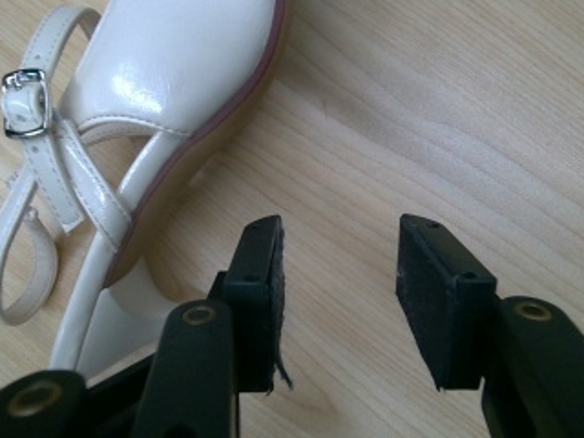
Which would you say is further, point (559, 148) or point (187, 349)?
point (559, 148)

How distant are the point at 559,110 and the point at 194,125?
6.12 inches

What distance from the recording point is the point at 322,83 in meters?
0.17

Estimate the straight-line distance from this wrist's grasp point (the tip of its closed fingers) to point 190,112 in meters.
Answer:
0.06

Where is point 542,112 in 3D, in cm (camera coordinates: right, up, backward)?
(11.0, 4.7, -16.8)

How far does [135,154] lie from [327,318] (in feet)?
0.36

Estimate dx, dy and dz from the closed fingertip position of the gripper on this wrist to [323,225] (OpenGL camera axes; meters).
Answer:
(0.000, 0.004, -0.058)

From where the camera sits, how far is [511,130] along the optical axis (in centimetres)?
16.8

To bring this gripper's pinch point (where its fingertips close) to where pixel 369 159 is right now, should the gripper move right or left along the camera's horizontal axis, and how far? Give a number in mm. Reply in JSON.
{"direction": "right", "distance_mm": 20}

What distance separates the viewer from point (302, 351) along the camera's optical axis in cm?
16.6

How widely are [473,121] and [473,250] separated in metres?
0.06

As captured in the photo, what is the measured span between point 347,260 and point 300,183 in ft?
0.13

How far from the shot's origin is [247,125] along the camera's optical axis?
17.5 centimetres

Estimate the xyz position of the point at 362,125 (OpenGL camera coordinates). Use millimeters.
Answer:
(31, 41, -172)

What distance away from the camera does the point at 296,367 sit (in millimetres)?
166

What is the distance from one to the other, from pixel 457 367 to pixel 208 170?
13.1cm

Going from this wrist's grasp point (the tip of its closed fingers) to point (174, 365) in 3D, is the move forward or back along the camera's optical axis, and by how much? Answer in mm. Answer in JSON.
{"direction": "back", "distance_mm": 53}

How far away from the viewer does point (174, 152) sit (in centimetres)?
11.9

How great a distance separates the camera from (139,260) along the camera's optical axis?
0.480ft

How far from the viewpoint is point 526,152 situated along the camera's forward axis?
0.17 m

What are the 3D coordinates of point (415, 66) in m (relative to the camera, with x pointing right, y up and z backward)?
(0.055, 0.068, -0.173)

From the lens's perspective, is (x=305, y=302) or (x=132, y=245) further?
(x=305, y=302)

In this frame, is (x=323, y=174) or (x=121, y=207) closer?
(x=121, y=207)

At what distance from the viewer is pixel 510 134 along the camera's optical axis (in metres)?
0.17

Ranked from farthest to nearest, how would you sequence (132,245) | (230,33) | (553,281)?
(553,281) → (132,245) → (230,33)

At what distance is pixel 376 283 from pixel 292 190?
0.05 meters

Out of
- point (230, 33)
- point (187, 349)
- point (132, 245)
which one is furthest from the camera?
point (132, 245)
